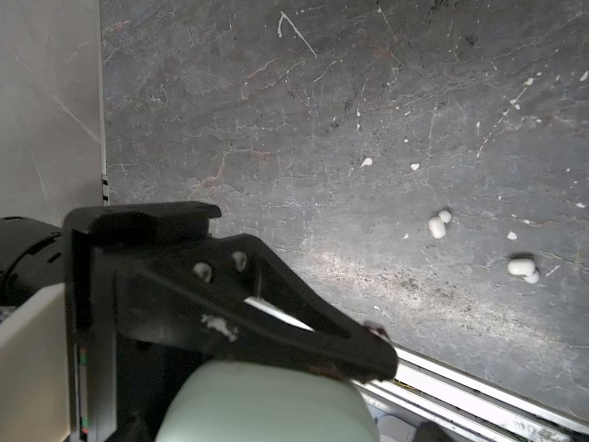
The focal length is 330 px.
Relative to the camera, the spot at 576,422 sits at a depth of 32 cm.
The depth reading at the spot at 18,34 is 53 cm.
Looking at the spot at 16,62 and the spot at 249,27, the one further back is the spot at 16,62.
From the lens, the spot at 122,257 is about 9 cm away.
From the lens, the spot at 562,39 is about 30 cm away.
